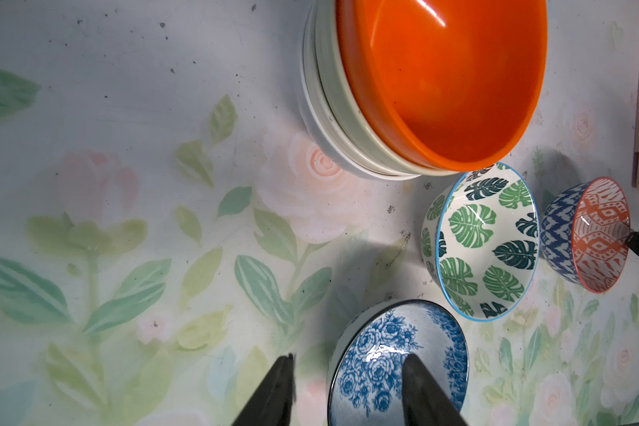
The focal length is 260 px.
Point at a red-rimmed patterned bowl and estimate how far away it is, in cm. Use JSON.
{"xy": [585, 223], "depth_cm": 32.1}
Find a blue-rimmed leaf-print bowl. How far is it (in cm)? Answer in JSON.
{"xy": [481, 231], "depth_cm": 26.0}
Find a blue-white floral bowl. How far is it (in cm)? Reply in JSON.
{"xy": [399, 328], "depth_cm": 22.3}
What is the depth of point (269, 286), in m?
0.193
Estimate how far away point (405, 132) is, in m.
0.094
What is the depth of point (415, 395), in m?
0.073
